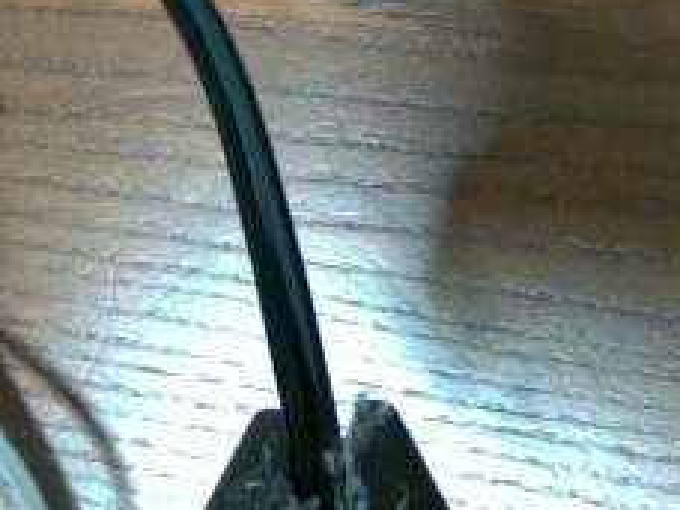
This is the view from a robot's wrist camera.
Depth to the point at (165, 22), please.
It's roughly 131 mm from the lens.
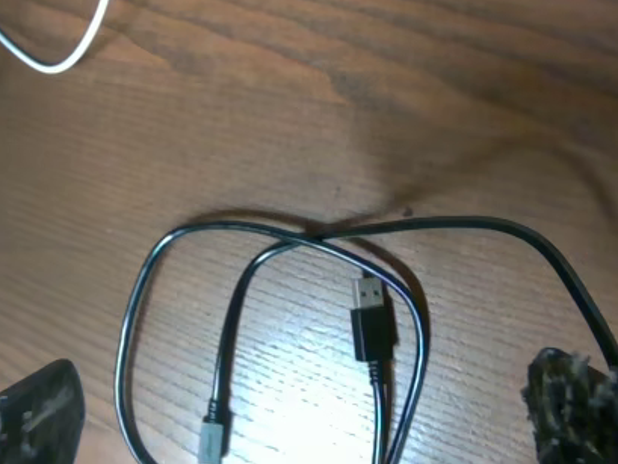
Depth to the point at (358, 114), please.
It's roughly 206 mm from the lens.
